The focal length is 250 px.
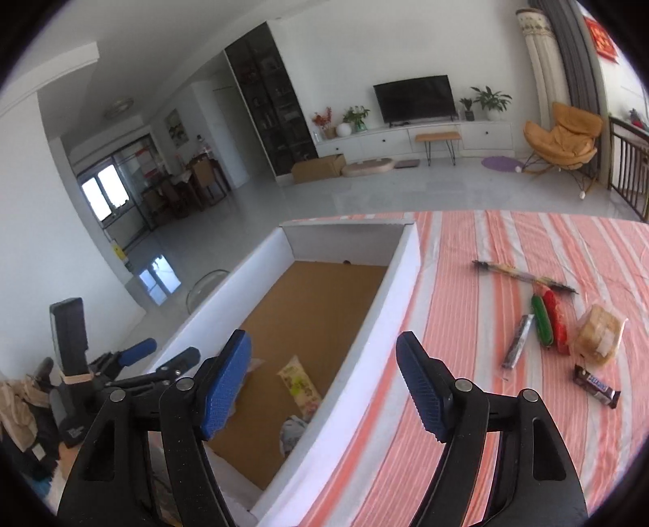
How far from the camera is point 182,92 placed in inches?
120.52

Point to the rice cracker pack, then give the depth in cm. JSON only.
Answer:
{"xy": [300, 387], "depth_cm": 32.5}

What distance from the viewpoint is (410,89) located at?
2.060 m

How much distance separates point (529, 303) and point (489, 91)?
8.874 feet

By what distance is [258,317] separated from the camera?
0.469 meters

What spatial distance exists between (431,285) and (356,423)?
25.8 centimetres

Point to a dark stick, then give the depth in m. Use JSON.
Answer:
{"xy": [517, 341], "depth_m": 0.244}

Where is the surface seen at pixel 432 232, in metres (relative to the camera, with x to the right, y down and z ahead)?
(0.246, -0.078, 0.511)

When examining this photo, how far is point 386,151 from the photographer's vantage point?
253.1 centimetres

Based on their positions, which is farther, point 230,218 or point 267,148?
point 267,148

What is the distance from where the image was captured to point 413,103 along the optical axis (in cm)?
215.0

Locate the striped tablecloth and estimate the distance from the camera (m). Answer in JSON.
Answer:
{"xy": [467, 365], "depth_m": 0.266}

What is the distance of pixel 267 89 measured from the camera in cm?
261.7

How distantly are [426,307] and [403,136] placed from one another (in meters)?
2.574

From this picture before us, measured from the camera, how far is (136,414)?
6.2 cm

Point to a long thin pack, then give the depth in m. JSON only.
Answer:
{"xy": [523, 278], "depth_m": 0.324}

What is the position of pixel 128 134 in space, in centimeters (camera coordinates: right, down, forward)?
(-394.1, -273.8, 342.2)

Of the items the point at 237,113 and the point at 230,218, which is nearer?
the point at 230,218

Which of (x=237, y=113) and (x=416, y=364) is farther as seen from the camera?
(x=237, y=113)

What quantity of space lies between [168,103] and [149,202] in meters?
1.966

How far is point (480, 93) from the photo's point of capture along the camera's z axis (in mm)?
1724
